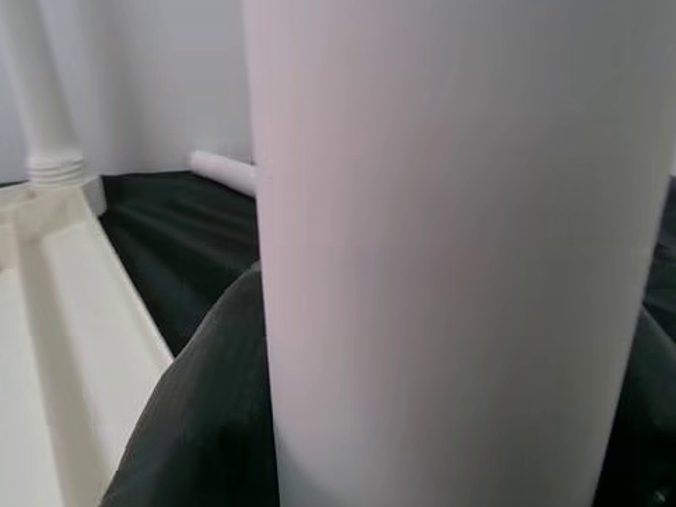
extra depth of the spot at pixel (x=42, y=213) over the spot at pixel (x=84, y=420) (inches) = 9.1
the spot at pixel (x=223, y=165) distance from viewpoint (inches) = 19.6
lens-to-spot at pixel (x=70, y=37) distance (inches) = 19.9
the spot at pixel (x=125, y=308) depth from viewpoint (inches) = 11.9
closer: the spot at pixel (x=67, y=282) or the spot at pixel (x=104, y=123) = spot at pixel (x=67, y=282)
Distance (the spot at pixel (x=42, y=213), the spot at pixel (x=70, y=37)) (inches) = 6.7
